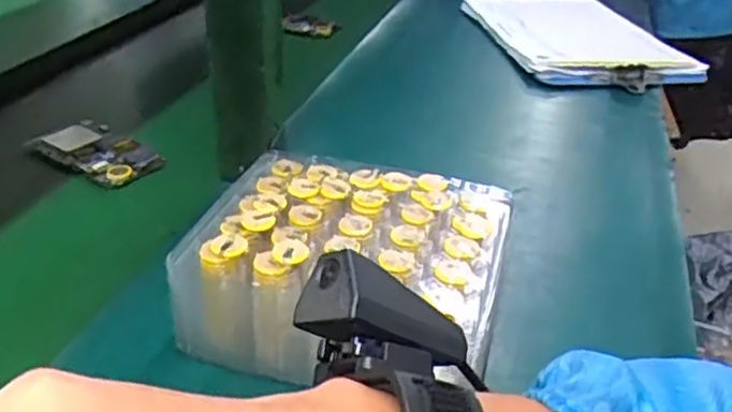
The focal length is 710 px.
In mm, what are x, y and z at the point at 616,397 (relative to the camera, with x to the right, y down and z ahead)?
(93, 71, 263)

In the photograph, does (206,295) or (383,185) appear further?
(383,185)

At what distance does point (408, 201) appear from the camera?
0.435 meters

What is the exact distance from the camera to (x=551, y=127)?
2.283 feet

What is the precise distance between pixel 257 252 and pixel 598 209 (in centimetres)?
32.0

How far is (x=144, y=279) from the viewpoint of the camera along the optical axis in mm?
439

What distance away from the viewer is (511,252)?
50.7cm

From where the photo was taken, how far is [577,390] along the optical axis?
0.282 meters

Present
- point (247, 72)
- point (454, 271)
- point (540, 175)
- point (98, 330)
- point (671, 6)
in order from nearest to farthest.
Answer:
point (454, 271) → point (98, 330) → point (247, 72) → point (540, 175) → point (671, 6)

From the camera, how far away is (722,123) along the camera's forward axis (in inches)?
87.99

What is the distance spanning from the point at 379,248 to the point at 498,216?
87 mm

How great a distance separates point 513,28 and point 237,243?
2.117 ft

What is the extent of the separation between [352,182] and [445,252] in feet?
0.287

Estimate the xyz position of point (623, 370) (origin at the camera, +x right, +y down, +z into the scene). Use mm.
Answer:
(100, 64, 275)

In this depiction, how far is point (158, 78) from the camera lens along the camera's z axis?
34.92 inches

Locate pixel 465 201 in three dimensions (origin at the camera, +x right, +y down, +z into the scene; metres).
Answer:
(0.061, -0.003, 0.439)

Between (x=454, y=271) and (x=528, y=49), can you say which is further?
(x=528, y=49)

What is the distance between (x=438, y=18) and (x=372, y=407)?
0.778 meters

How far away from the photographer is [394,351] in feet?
0.836

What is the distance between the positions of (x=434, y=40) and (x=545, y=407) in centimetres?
66.3

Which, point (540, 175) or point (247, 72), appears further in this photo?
point (540, 175)

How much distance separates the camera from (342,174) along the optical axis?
0.453 metres

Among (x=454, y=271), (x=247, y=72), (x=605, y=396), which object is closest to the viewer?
(x=605, y=396)
